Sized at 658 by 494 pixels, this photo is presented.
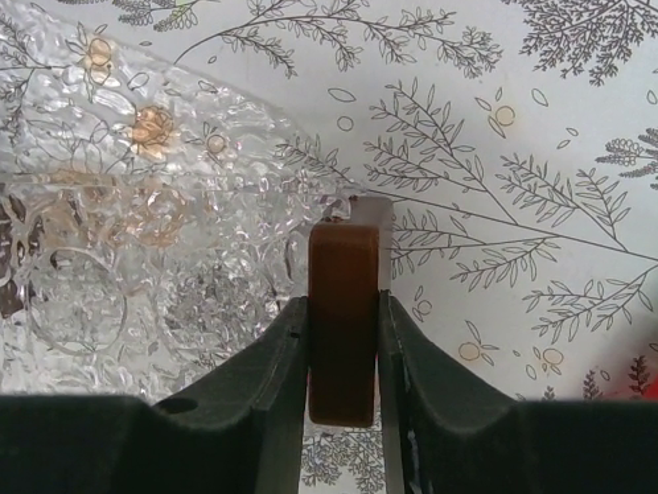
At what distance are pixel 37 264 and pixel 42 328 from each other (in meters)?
0.032

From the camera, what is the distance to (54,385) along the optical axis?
26.1cm

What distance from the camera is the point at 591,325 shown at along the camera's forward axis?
0.205m

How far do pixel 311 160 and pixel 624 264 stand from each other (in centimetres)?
13.1

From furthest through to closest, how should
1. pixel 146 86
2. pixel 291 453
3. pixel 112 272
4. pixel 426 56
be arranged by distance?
pixel 112 272
pixel 146 86
pixel 426 56
pixel 291 453

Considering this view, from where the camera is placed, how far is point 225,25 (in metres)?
0.210

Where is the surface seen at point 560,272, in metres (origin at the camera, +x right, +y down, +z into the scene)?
(0.093, 0.010, 0.203)

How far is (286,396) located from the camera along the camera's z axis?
0.088 metres

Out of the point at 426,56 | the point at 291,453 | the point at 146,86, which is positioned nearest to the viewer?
the point at 291,453

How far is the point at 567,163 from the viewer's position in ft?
0.639

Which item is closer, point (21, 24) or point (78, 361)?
point (21, 24)

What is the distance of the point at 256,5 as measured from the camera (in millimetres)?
206

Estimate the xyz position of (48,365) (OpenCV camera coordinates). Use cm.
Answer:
(-13.8, 5.8, 26.0)

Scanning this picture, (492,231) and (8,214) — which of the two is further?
(8,214)

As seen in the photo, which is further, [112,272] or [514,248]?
[112,272]

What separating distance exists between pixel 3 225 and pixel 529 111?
0.241 metres

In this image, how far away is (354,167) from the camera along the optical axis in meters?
0.211

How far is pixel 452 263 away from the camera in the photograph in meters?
0.211

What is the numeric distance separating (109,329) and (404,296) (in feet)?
0.460

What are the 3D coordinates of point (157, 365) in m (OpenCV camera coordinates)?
(-0.080, 0.056, 0.248)

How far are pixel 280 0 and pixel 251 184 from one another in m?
0.074

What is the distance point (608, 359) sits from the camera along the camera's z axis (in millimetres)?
206

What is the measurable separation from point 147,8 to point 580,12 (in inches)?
6.72
